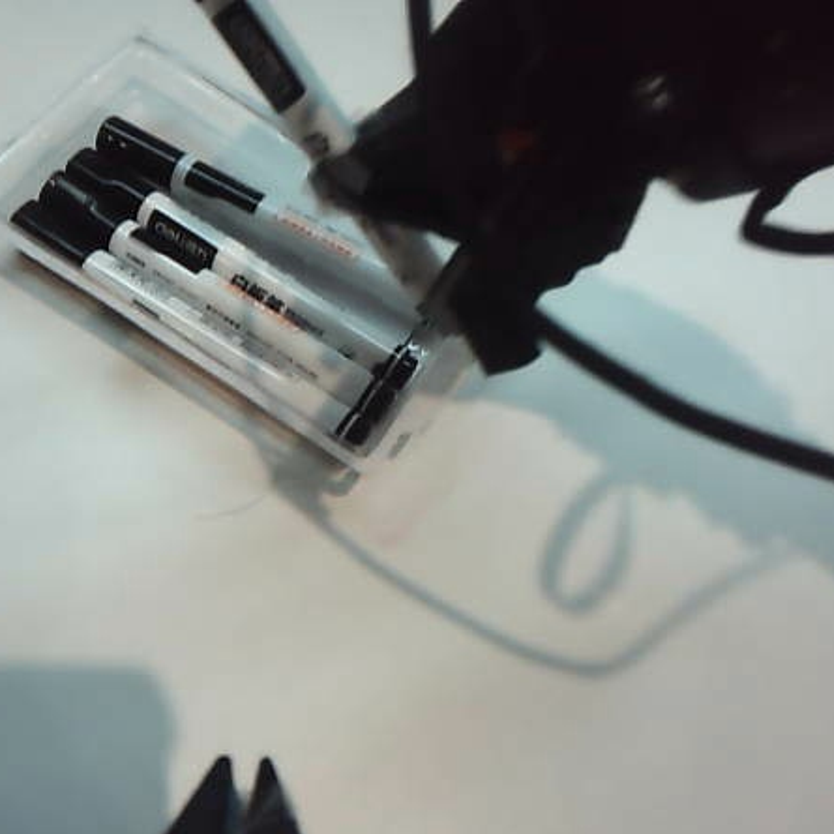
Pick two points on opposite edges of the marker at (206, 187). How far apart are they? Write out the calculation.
True span ≈ 11.1 cm
Endpoints: (100, 132), (384, 280)
Span in the image = sqrt((384 - 100)^2 + (280 - 132)^2) = 320 px
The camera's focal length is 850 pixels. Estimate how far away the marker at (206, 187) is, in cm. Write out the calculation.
Distance = focal length * true span / span in the image = 850 * 11.1 / 320 = 29.5 cm
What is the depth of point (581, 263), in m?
0.171
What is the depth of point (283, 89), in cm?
21.1
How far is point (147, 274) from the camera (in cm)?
28.1
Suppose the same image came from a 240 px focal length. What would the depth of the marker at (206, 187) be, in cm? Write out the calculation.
Distance = focal length * true span / span in the image = 240 * 11.1 / 320 = 8.3 cm
